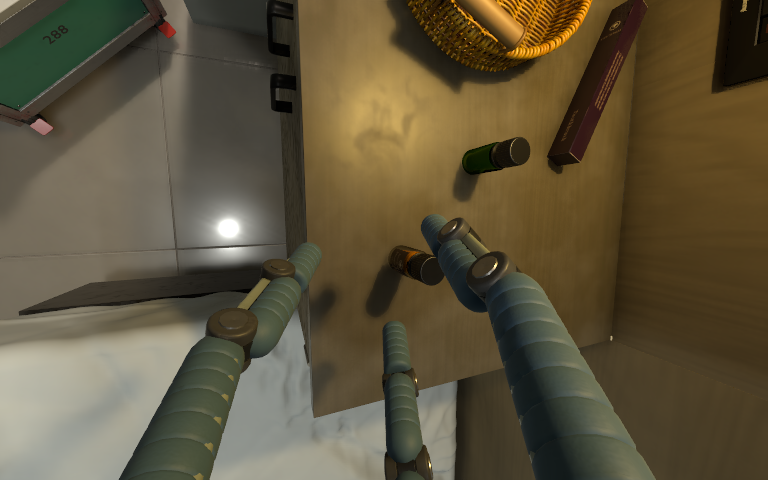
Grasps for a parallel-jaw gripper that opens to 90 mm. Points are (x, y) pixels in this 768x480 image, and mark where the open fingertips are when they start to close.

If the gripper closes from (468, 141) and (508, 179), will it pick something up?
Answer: Yes

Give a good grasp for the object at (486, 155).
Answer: [[488, 131], [495, 182]]

